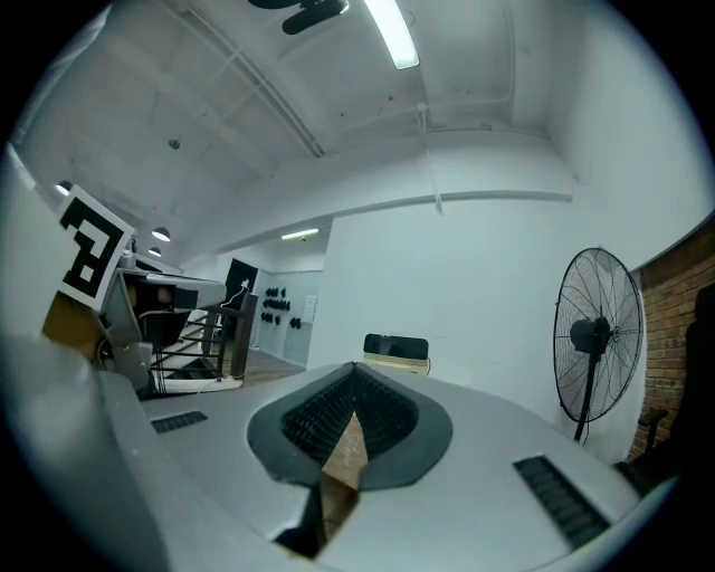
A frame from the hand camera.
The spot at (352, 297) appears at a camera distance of 125.3 centimeters.
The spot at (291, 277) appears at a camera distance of 416.6 centimeters.
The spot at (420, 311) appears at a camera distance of 102.0 centimeters.
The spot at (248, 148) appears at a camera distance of 187.7 centimeters.
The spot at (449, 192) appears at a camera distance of 109.3 centimeters.
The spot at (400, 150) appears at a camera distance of 142.9 centimeters.
